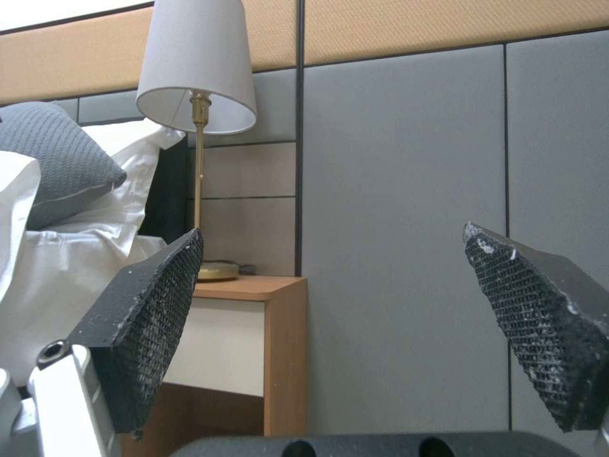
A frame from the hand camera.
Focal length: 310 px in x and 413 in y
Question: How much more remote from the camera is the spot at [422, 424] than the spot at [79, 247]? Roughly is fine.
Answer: 19 cm

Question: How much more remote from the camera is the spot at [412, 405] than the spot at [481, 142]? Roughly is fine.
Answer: 12 cm

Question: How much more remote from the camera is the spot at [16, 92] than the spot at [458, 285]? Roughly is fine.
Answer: 49 cm

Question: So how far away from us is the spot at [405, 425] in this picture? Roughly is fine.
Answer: 78 cm

